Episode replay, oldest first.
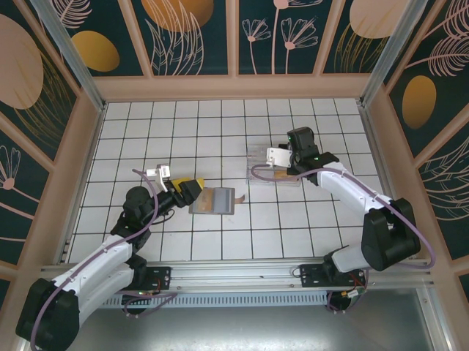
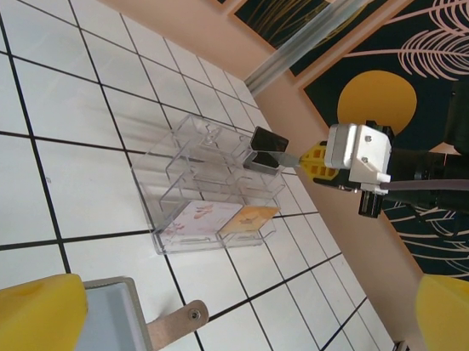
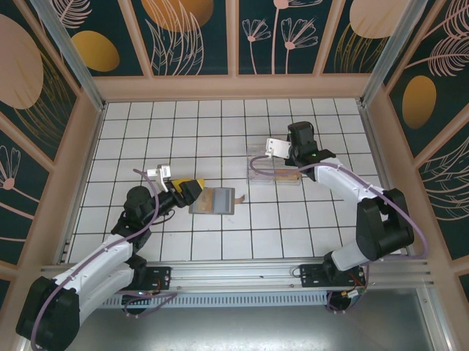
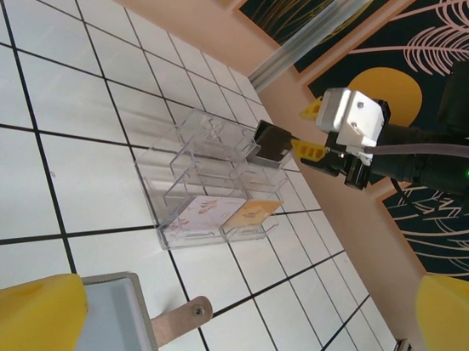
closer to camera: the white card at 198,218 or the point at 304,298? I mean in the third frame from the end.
The white card at 198,218

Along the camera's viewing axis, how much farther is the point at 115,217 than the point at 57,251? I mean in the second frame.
6.0 cm

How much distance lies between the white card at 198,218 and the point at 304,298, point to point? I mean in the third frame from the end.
23.7 cm

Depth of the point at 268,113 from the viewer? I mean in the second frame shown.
92.6 cm

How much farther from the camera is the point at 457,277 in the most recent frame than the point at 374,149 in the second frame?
35.9 cm

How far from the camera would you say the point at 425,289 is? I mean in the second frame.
8.9 cm

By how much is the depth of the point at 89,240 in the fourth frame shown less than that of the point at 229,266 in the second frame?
12.6 cm

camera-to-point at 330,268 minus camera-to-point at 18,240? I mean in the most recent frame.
37.0 cm

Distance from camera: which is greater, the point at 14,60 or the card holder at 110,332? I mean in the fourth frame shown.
The point at 14,60

